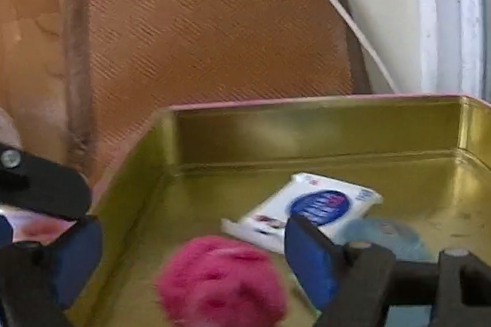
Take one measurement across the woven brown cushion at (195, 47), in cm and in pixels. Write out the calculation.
Real size ≈ 33.6 cm
Edge pixels: (67, 88), (329, 5)
Size in the image = √((329 − 67)² + (88 − 5)²) = 275 px
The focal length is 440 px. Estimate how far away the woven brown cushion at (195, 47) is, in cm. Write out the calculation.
Depth = focal length × real size / size in the image = 440 × 33.6 / 275 = 53.8 cm
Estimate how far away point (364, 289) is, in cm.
7.3
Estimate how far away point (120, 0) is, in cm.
50.5
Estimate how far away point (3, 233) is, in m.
0.179
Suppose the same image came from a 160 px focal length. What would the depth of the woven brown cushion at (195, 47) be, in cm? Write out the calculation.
Depth = focal length × real size / size in the image = 160 × 33.6 / 275 = 19.5 cm
